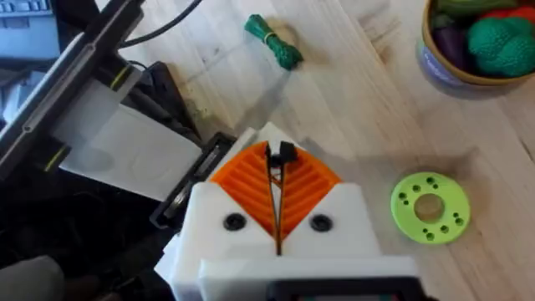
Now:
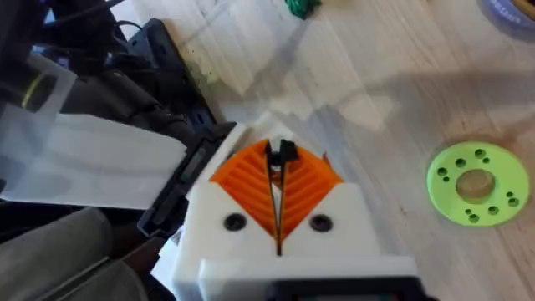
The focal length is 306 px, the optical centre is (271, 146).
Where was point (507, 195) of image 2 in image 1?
[454, 215]
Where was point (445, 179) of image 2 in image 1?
[405, 202]
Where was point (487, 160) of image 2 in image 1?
[436, 186]
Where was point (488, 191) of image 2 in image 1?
[439, 212]
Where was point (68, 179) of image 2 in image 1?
[113, 156]
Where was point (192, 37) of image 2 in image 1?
[192, 78]
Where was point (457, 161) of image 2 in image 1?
[414, 187]
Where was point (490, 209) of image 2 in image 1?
[442, 228]
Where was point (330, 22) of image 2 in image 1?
[310, 74]
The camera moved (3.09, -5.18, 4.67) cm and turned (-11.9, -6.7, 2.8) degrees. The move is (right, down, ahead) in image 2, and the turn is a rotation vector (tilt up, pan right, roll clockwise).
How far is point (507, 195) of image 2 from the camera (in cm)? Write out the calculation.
In image 1: (454, 215)
Lens distortion: small
Without the rotation = (454, 215) rotated by (11.9, 6.7, -2.8) degrees = (503, 143)
Shift in y = 143 - 195 = -52 px
Pixels from centre = 143 - 146 = -3 px
Depth = (focal length · move down - pixels from centre · move ahead) / shift = (306 · (-5.18) - (-3) · 4.67) / (-52) = (-1585.08 - (-14.01)) / (-52) = -1571.07 / (-52) = 30.2 cm
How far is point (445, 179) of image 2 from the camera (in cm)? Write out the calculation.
In image 1: (405, 202)
Lens distortion: small
Without the rotation = (405, 202) rotated by (11.9, 6.7, -2.8) degrees = (449, 131)
Shift in y = 131 - 179 = -48 px
Pixels from centre = 131 - 146 = -15 px
Depth = (focal length · move down - pixels from centre · move ahead) / shift = (306 · (-5.18) - (-15) · 4.67) / (-48) = (-1585.08 - (-70.05)) / (-48) = -1515.03 / (-48) = 31.6 cm
